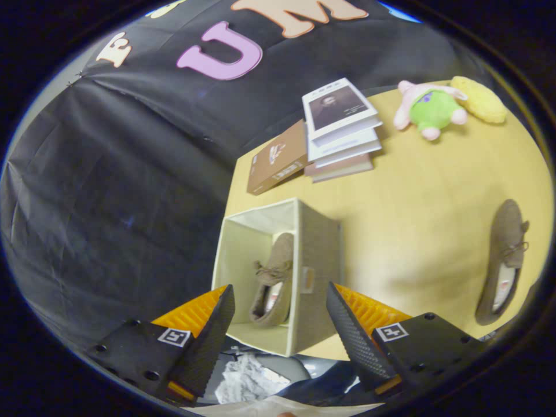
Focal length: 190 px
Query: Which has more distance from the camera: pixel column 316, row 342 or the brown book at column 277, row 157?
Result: The brown book at column 277, row 157.
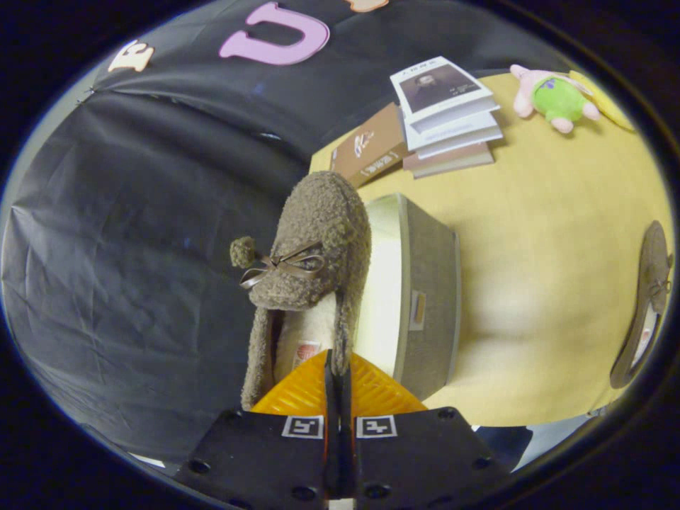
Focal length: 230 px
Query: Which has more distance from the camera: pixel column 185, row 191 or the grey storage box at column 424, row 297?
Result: Pixel column 185, row 191.
